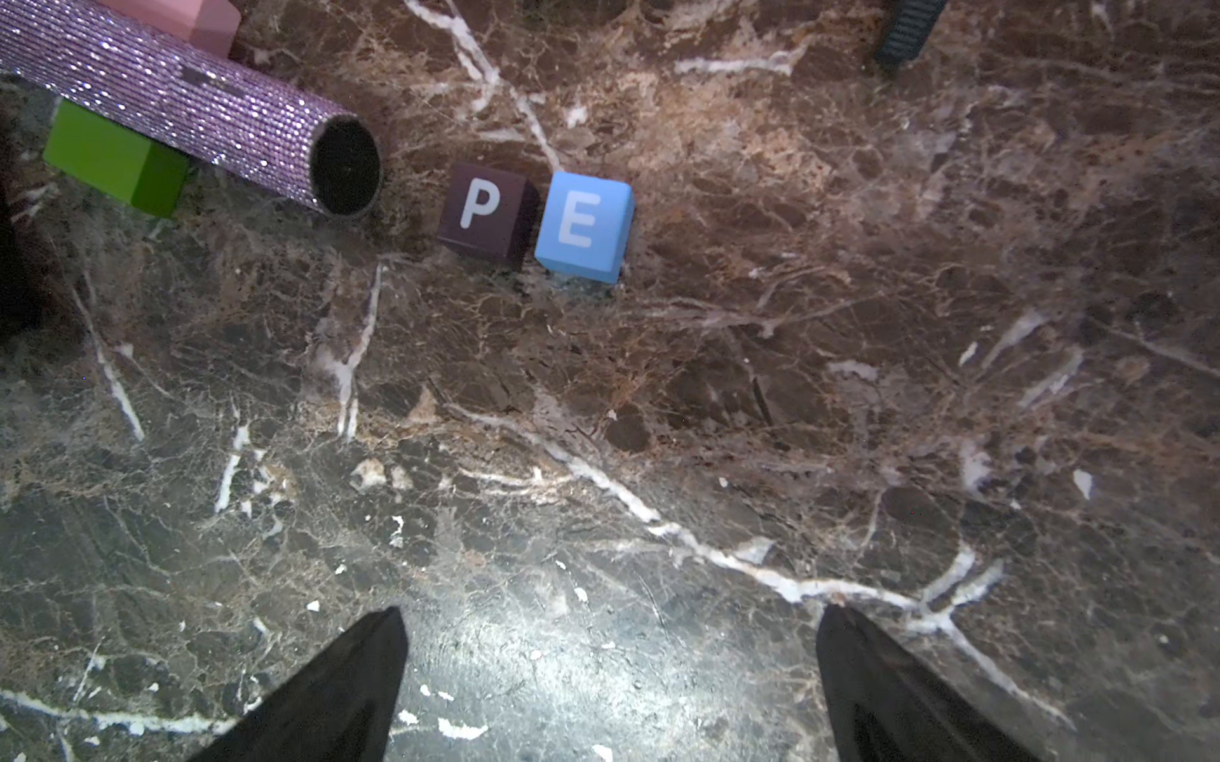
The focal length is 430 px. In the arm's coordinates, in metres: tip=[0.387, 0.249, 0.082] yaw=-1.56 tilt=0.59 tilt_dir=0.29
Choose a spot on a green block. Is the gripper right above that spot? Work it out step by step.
Green block: pixel (112, 159)
Where the gripper would land: (638, 554)
Offset right in the picture ≈ -0.223 m
Offset up in the picture ≈ 0.149 m
Picture right, in the arm's axes = (cos(yaw), sin(yaw)) = (cos(-1.56), sin(-1.56)) = (0.011, -1.000)
Picture up, in the arm's axes = (-sin(yaw), cos(yaw)) = (1.000, 0.011)
Move = offset right × picture right + offset up × picture up = -0.223 × (0.011, -1.000) + 0.149 × (1.000, 0.011) = (0.147, 0.225) m
Target = tip + move = (0.387, 0.249) + (0.147, 0.225) = (0.534, 0.474) m
Length of the move = √(0.147² + 0.225²) = 0.269 m
Lined up (within 0.02 m)? 0.269 ≥ 0.02, so no
